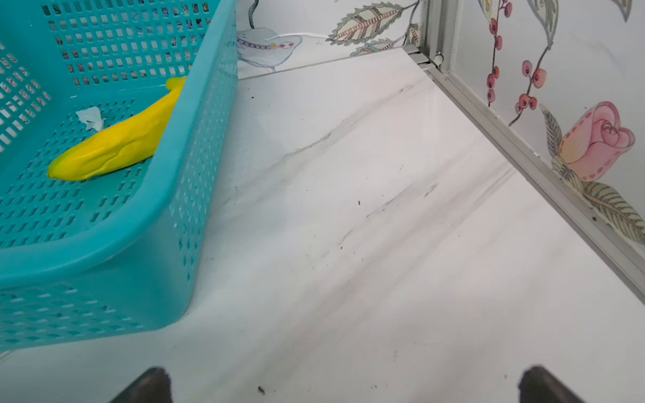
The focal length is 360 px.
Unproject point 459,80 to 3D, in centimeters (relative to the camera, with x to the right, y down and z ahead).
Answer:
(17.7, -14.7, 44.7)

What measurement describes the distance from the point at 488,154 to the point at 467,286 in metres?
0.12

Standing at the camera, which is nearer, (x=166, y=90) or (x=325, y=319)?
(x=325, y=319)

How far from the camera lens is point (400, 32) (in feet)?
1.53

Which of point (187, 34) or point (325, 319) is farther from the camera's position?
point (187, 34)

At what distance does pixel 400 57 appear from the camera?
41.3 cm

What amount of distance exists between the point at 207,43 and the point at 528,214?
23.2 cm

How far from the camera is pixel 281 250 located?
0.786 ft

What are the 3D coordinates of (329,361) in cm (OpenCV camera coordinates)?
(0.4, 7.8, 19.0)

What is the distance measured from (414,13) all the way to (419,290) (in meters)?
0.38

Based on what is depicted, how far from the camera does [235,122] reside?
0.35 metres

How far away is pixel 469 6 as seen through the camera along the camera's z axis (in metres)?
0.40

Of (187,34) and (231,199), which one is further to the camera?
(187,34)

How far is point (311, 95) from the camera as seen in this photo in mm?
372

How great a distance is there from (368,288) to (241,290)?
77 millimetres

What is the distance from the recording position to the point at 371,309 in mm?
205

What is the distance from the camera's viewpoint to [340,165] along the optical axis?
0.951 feet

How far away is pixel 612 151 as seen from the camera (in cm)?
26.4

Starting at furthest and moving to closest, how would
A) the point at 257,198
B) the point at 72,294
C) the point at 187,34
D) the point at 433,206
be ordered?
the point at 187,34, the point at 257,198, the point at 433,206, the point at 72,294

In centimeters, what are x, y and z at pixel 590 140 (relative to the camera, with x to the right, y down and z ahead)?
(22.2, -4.7, 28.1)

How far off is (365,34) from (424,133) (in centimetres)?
21.7

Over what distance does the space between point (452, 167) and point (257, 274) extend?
16.6 centimetres

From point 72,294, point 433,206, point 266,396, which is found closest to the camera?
point 72,294
